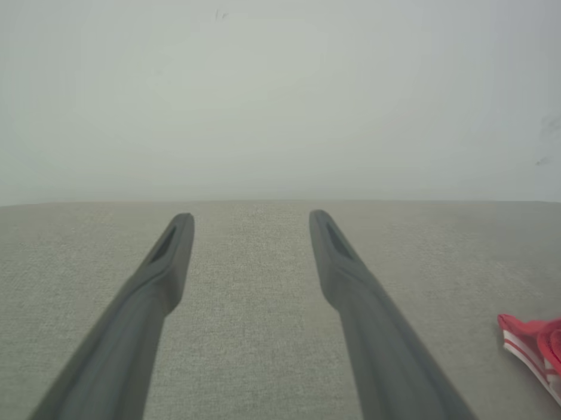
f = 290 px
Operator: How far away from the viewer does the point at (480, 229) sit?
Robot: 405 mm
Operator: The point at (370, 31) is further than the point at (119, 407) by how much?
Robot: 445 mm
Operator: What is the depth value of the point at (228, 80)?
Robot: 504 mm
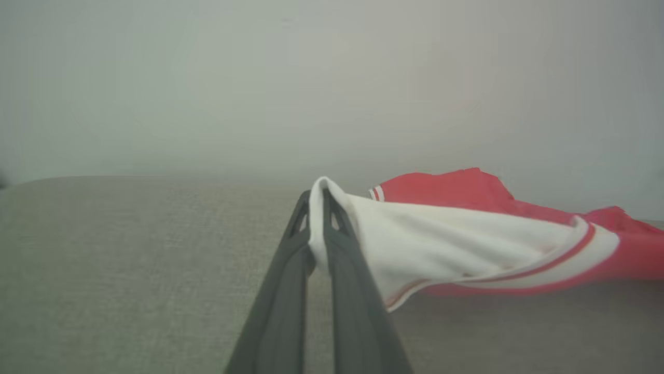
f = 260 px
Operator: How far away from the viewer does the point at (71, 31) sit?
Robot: 346 mm
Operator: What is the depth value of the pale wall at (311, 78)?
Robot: 382 mm
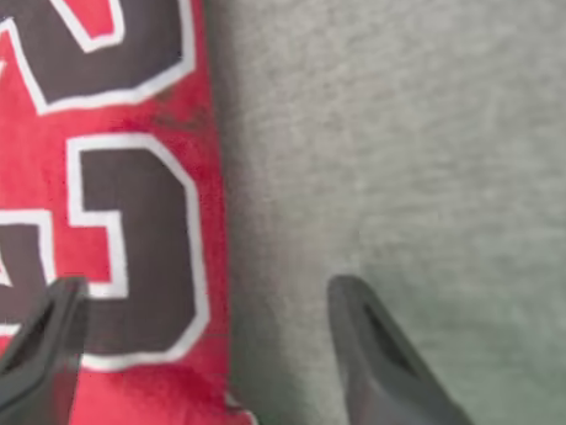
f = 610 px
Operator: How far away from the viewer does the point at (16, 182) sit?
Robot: 121 mm
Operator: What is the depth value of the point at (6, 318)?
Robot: 127 mm
